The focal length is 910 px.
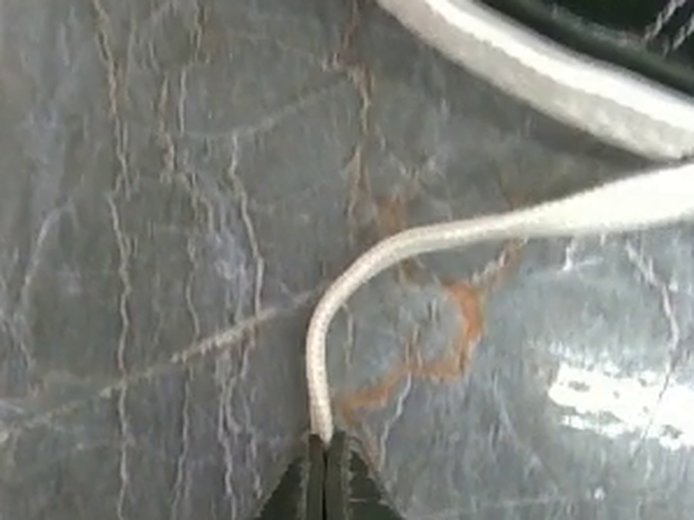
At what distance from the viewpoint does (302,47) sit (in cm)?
14.0

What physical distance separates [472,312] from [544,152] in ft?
0.088

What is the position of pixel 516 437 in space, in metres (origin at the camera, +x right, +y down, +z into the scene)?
(0.028, 0.029, 0.147)

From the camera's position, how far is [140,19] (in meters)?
0.141

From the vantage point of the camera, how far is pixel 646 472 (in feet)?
0.481

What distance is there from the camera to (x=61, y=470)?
0.507ft

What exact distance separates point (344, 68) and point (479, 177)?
2.6 centimetres

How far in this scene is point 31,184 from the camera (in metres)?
0.146

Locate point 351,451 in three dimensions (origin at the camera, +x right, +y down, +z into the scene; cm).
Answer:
(0.1, 2.9, 13.7)

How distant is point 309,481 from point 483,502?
1.63 inches

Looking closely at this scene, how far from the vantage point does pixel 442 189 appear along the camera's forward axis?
14.2 centimetres

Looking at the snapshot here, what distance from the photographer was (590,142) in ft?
0.455

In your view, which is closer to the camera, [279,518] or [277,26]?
[279,518]

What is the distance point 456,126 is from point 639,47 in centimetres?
3.7

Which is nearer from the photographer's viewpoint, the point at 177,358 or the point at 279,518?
the point at 279,518

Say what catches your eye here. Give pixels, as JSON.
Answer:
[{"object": "thin white lace", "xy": [511, 233]}]

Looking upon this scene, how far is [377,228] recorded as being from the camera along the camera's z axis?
14.4cm
